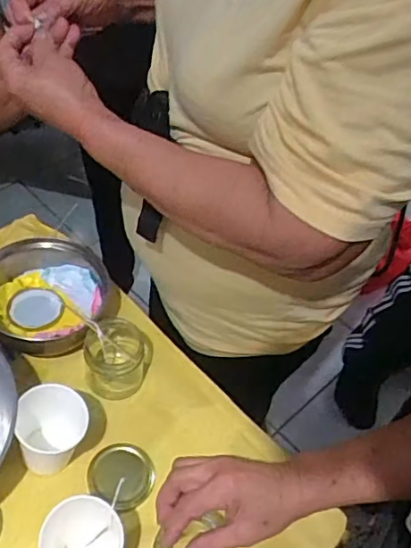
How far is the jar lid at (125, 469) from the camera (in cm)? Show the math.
Edge pixels: (120, 443), (120, 512)
Physical span ≈ 7.4 cm
Span in the image = 512 - 443 = 69 px
Focal length ≈ 570 px
Distance from the camera = focal length × physical span / span in the image = 570 × 7.4 / 69 = 61.1 cm
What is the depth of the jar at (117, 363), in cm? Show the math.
Edge pixels: (117, 317), (117, 400)
Physical span ≈ 9.6 cm
Span in the image = 400 - 317 = 83 px
Distance from the camera = focal length × physical span / span in the image = 570 × 9.6 / 83 = 65.9 cm
